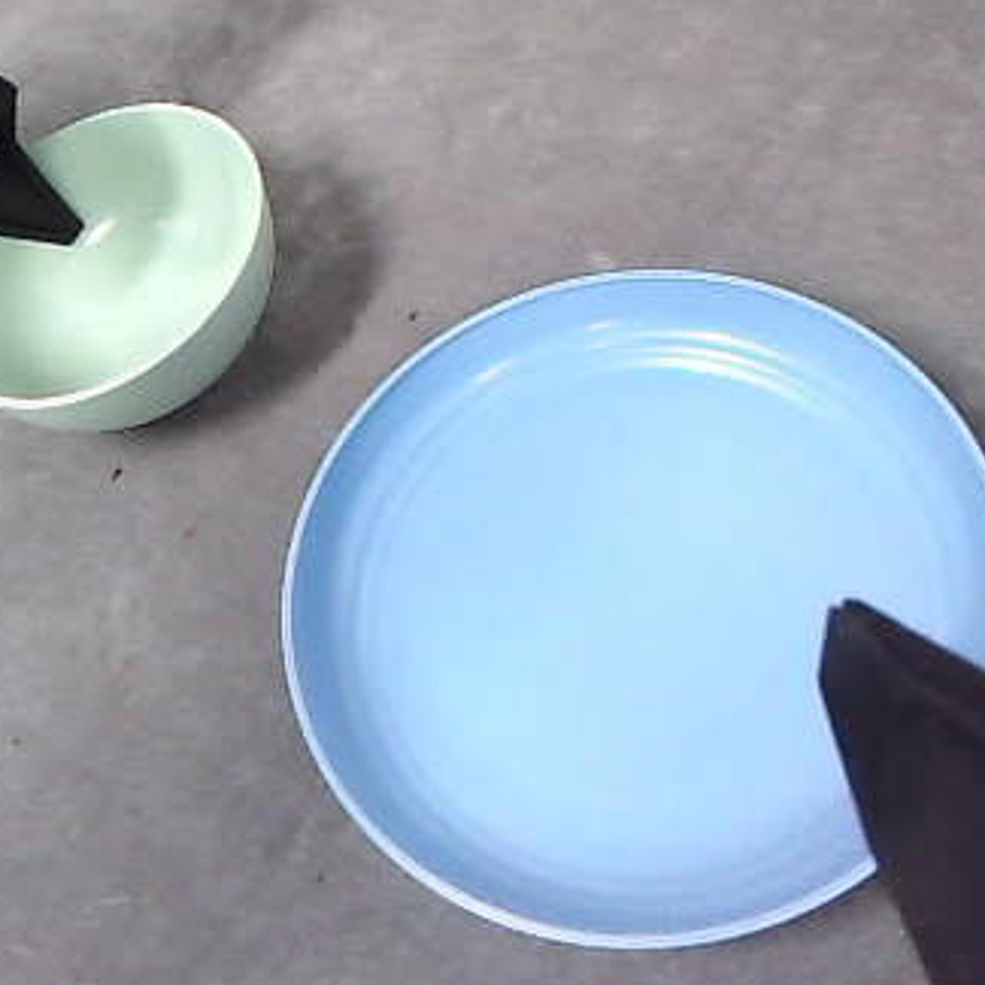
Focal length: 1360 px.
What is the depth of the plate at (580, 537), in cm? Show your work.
Actual size ≈ 19.5 cm
Edges: (442, 892), (836, 313)
Apparent size = √((836 - 442)² + (892 - 313)²) = 700 px
Depth = focal length · actual size / apparent size = 1360 · 19.5 / 700 = 37.9 cm
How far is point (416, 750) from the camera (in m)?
0.386
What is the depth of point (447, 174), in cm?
51.6
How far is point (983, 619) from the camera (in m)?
0.344
